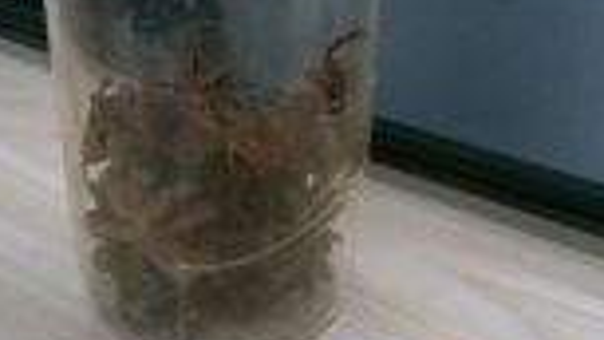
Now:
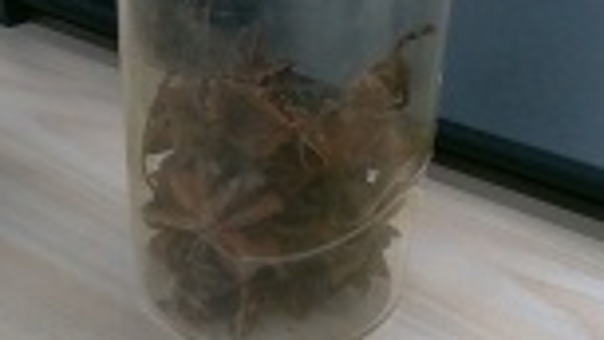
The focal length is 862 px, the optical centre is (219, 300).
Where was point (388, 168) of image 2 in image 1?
[325, 172]
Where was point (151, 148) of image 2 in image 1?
[90, 158]
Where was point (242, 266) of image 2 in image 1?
[179, 275]
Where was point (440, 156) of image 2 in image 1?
[382, 157]
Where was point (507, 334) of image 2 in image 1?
[452, 336]
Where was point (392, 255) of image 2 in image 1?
[336, 258]
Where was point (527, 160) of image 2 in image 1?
[474, 161]
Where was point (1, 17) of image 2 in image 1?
out of view
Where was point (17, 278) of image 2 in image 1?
out of view
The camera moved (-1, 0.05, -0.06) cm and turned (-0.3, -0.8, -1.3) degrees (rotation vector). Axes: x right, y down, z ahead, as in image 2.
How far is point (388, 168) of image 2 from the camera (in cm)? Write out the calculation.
Match in image 1: (325, 172)
Lens distortion: small
With the camera's turn undone = (325, 172) rotated by (0.3, 0.8, 1.3) degrees = (340, 170)
Shift in x = 340 - 388 = -48 px
Pixels from centre = 340 - 219 = 121 px
Depth = (focal length · move right - pixels from centre · move ahead) / shift = (862 · (-1) - 121 · (-0.06)) / (-48) = (-862 - (-7.26)) / (-48) = -854.74 / (-48) = 17.8 cm
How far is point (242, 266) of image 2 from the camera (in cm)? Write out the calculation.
Match in image 1: (179, 275)
Lens distortion: small
With the camera's turn undone = (179, 275) rotated by (0.3, 0.8, 1.3) degrees = (192, 270)
Shift in x = 192 - 242 = -50 px
Pixels from centre = 192 - 219 = -27 px
Depth = (focal length · move right - pixels from centre · move ahead) / shift = (862 · (-1) - (-27) · (-0.06)) / (-50) = (-862 - 1.62) / (-50) = -863.62 / (-50) = 17.3 cm
